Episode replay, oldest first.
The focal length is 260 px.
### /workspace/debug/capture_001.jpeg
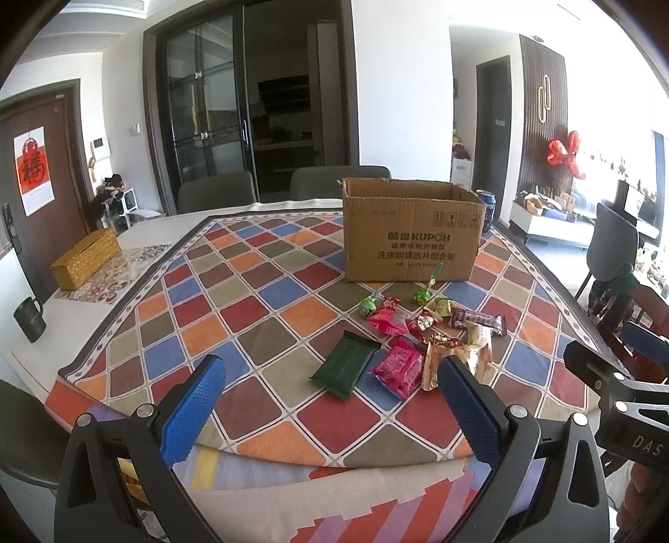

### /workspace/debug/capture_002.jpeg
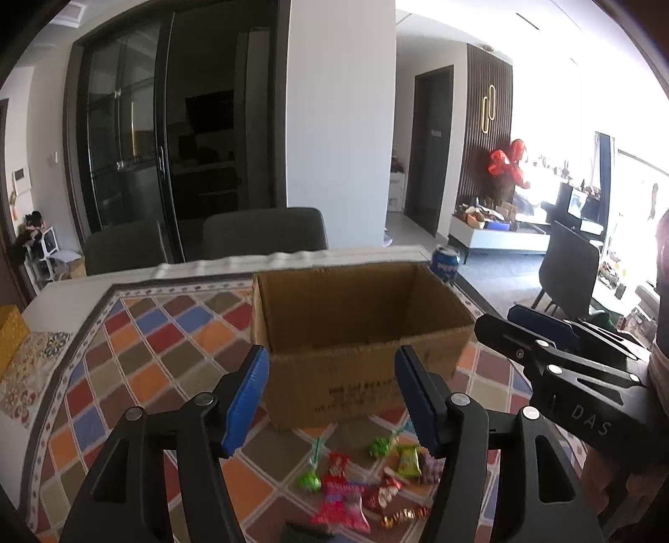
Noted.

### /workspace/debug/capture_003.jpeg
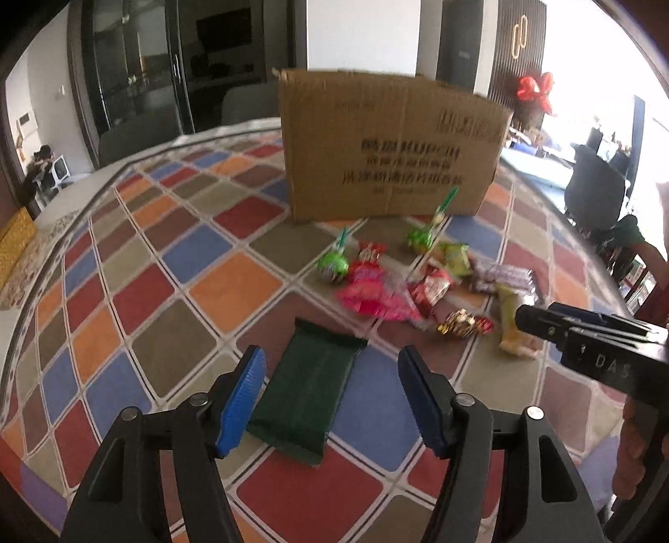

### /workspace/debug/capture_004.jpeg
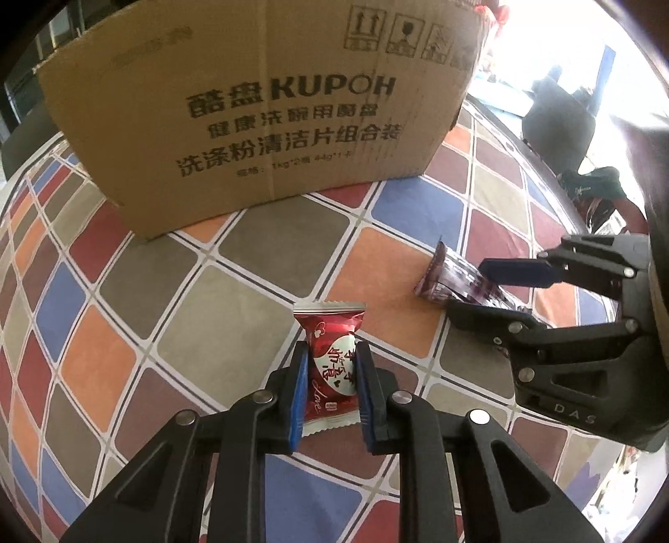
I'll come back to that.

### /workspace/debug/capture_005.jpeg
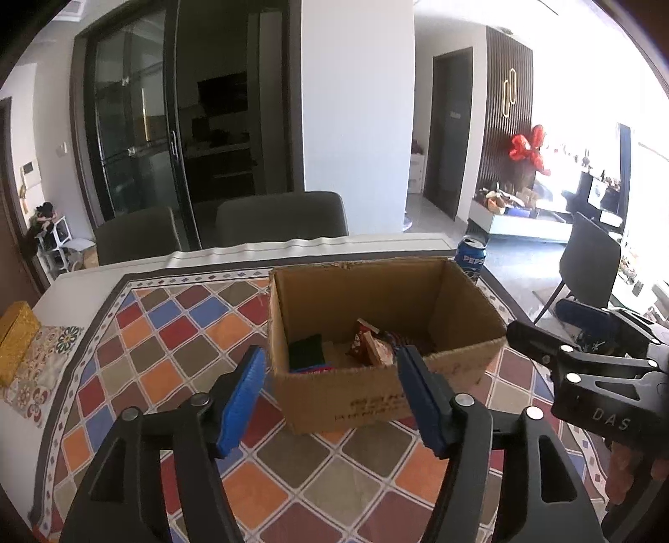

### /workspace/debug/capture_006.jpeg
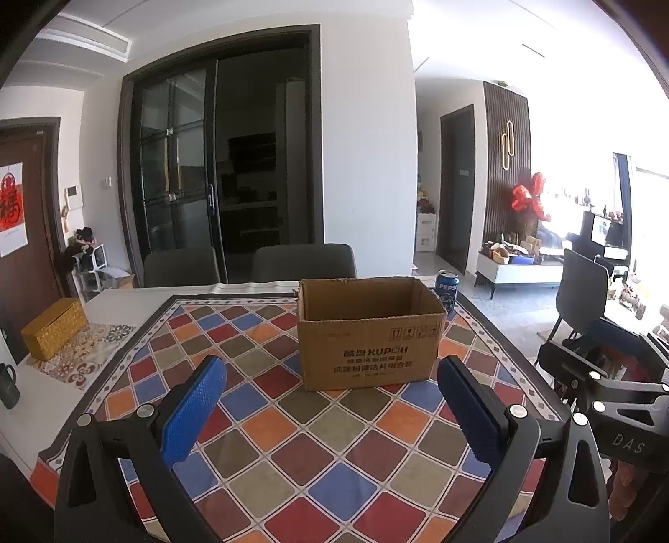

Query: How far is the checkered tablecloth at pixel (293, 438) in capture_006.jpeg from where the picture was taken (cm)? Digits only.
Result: 33.1
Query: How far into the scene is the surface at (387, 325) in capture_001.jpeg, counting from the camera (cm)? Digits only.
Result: 31.5
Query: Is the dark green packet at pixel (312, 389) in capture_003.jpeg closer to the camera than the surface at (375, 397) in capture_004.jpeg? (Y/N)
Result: N
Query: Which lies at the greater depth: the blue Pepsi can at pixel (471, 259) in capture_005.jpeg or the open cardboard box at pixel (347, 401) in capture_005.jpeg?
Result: blue Pepsi can
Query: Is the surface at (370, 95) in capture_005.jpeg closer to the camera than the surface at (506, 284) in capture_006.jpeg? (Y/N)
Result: Y
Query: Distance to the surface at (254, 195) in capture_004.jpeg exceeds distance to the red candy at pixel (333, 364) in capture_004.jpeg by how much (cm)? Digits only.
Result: 5.2
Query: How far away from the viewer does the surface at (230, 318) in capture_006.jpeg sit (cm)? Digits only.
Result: 65.7
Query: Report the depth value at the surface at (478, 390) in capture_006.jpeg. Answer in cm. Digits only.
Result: 7.9
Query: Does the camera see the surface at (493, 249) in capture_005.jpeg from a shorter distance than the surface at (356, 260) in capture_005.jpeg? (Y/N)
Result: N
